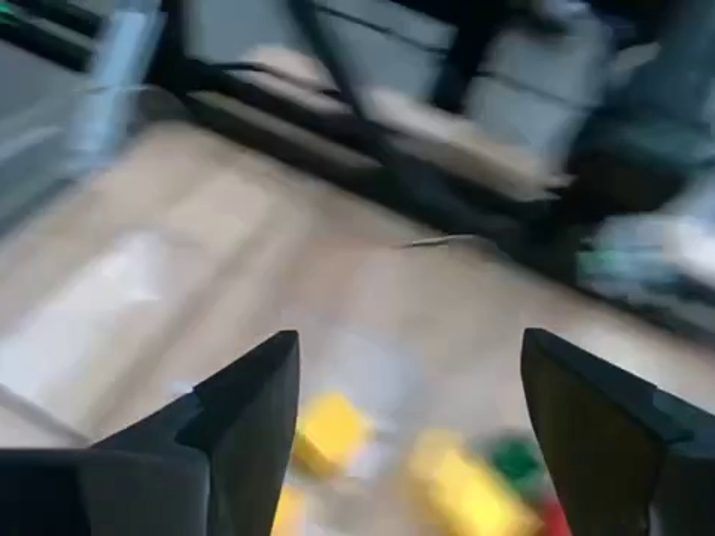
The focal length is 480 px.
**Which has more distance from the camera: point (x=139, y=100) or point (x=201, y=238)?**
point (x=139, y=100)

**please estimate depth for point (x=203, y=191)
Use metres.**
0.386 m

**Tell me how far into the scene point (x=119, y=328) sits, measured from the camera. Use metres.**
0.296 m

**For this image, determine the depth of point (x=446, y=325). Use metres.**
0.350 m

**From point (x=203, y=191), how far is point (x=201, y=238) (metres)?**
0.051 m

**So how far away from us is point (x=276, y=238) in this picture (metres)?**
0.370 m

